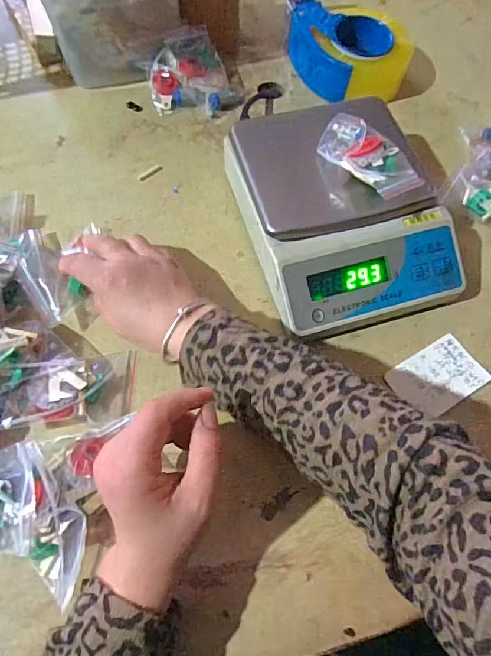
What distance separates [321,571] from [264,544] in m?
0.050

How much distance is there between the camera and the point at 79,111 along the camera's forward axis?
563mm

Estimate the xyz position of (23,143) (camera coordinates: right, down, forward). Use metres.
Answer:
(-0.273, -0.226, 0.534)

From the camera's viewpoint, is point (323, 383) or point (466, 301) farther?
point (466, 301)

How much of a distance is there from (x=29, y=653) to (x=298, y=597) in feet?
0.667

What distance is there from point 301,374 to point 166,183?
320 mm

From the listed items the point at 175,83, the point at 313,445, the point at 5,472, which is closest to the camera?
the point at 313,445

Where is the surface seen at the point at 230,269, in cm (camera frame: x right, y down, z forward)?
(-1.6, -6.4, 47.1)

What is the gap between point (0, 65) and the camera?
60.0 centimetres

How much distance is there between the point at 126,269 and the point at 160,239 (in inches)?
4.33

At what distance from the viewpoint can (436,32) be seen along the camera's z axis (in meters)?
0.674

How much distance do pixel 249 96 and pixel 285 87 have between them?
57 mm

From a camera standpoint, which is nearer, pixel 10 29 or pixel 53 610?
pixel 53 610

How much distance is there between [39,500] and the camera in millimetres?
331

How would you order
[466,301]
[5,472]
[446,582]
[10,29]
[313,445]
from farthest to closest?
[10,29], [466,301], [5,472], [313,445], [446,582]

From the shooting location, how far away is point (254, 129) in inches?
20.43

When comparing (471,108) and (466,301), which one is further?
(471,108)

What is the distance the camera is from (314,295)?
413 millimetres

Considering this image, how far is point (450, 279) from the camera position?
0.434m

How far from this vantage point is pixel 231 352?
1.110 ft

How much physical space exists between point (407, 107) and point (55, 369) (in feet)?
1.853

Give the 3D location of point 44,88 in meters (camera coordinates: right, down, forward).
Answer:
(-0.273, -0.325, 0.591)

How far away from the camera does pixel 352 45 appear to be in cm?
56.7
